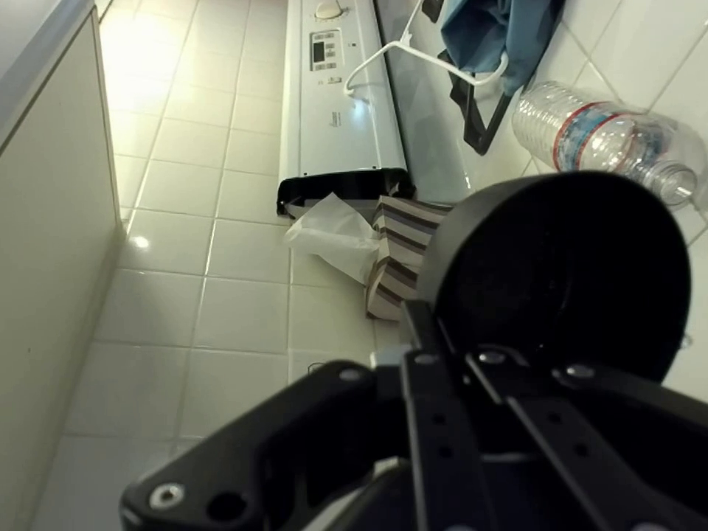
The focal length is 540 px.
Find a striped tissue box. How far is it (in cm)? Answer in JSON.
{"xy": [407, 220], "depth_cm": 65.4}
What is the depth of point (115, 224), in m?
0.69
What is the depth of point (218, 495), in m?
0.09
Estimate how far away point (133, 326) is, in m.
0.63
